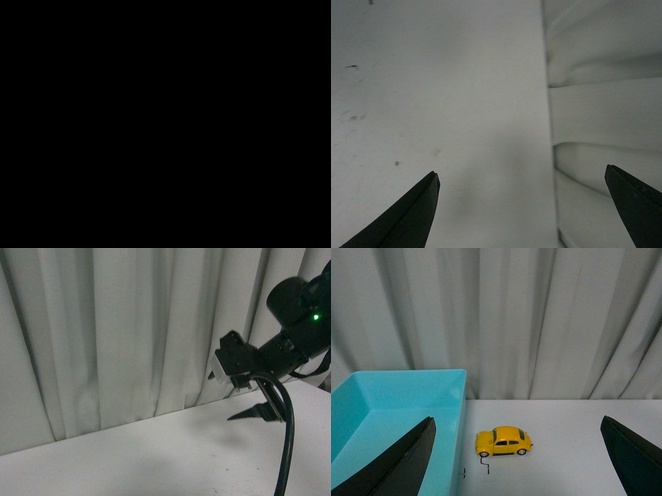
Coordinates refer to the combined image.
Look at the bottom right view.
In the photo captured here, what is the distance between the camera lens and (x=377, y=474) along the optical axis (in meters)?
0.064

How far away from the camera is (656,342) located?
1.432ft

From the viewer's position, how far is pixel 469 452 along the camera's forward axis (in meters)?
0.391

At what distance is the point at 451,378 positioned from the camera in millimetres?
446

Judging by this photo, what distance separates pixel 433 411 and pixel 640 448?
448mm

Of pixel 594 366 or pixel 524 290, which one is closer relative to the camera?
pixel 524 290

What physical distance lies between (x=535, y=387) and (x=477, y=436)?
19.1cm

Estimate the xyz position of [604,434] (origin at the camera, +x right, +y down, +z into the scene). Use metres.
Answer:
(0.052, 0.028, 0.097)

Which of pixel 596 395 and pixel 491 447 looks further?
pixel 596 395

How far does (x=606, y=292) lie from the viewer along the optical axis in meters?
0.375

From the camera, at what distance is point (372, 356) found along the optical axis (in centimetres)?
44.4

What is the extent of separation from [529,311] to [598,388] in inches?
10.85

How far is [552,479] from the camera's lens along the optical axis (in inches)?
13.89

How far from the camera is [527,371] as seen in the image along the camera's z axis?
48.1 cm

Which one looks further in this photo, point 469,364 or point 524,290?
point 469,364

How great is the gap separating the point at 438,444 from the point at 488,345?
222mm

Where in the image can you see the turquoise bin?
[393, 389]

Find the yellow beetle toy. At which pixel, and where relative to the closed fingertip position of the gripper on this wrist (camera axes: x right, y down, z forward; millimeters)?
[503, 441], offset (5, 99, 270)

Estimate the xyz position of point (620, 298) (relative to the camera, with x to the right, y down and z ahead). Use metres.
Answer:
(0.242, -0.150, 0.400)
